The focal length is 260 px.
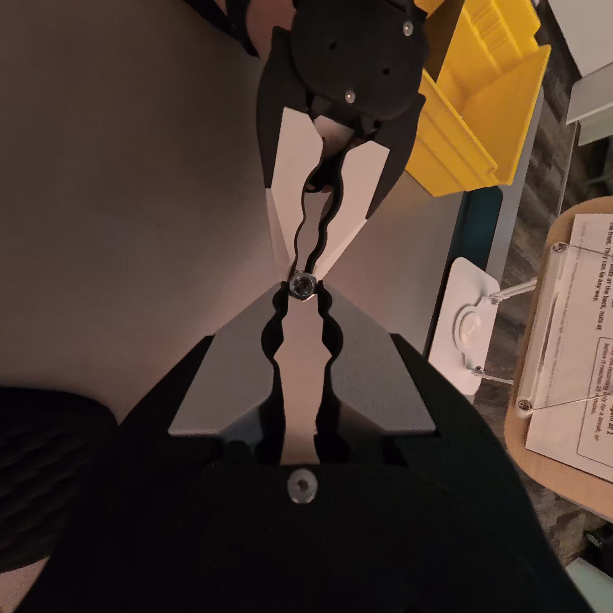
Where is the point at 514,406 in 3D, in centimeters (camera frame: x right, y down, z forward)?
(24.6, 11.8, 30.4)

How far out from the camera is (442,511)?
0.047 m

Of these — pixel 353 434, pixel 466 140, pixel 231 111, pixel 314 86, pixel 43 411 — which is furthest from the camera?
pixel 466 140

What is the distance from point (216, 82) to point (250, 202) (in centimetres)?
11.1

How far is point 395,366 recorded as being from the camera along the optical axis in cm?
8.2

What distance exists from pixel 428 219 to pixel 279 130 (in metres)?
0.337

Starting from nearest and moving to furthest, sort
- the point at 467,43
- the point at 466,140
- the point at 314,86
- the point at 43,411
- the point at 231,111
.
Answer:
the point at 314,86 → the point at 43,411 → the point at 231,111 → the point at 466,140 → the point at 467,43

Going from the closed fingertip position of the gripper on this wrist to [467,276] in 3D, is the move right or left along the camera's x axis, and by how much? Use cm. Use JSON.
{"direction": "right", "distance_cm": 28.6}

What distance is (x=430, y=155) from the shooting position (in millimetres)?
325

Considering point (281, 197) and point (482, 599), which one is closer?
point (482, 599)

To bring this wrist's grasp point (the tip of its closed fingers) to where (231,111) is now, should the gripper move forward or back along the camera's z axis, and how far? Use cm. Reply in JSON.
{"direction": "forward", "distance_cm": 10.1}

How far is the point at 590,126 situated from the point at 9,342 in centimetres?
400.8

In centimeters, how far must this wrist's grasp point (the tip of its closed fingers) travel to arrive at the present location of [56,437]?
21.8

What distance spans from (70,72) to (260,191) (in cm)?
16.2

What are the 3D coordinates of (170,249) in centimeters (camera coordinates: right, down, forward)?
(-12.5, -5.2, 23.6)

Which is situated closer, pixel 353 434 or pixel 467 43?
pixel 353 434

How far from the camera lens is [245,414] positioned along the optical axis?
2.65 inches

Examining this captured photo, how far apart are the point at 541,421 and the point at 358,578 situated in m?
0.360

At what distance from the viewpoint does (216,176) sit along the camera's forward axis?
0.252 meters

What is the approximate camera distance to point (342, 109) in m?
0.141

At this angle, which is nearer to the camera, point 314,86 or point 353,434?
point 353,434

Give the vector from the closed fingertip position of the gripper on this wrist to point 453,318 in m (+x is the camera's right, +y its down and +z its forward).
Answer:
(0.254, 0.034, 0.288)

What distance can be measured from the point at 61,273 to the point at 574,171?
149.59 inches

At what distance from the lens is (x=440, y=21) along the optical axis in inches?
12.46

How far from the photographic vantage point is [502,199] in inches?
19.57

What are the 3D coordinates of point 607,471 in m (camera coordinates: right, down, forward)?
(0.295, 0.162, 0.252)

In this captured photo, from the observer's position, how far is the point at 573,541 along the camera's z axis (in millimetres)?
2990
